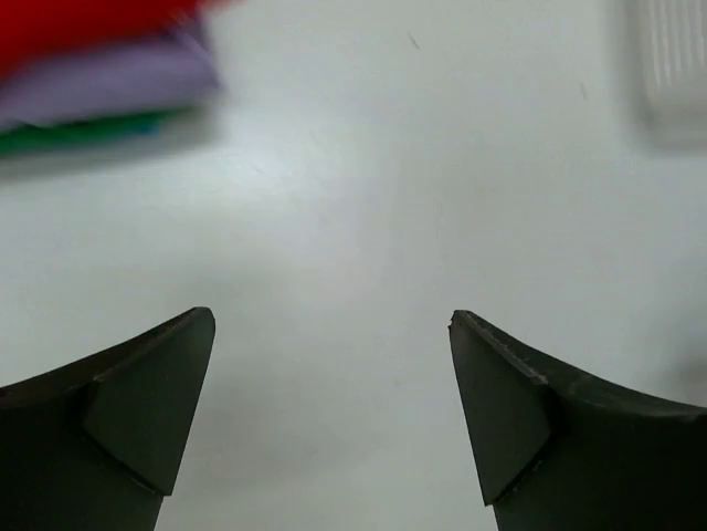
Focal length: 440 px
Tell me which of the red shirt at pixel 90,20 and point 320,468 is more distant from the lens.
point 320,468

how far the red shirt at pixel 90,20 from point 394,326
I need it in millimeters. Just the number.
326

How much more remote from the camera is point 136,295 than point 189,360 in millimeters? Just the number.
223

Quick one: depth of point 394,326 in millimeters? Just the number.
414

Point 537,152 vs point 73,345, which is nearer the lens?
point 73,345

Estimate the true distance between point 537,152 and point 189,360. I need it in millimeters. Just the number.
437

how far point 136,295 from point 475,268
I need it in millimeters. Just the number.
314

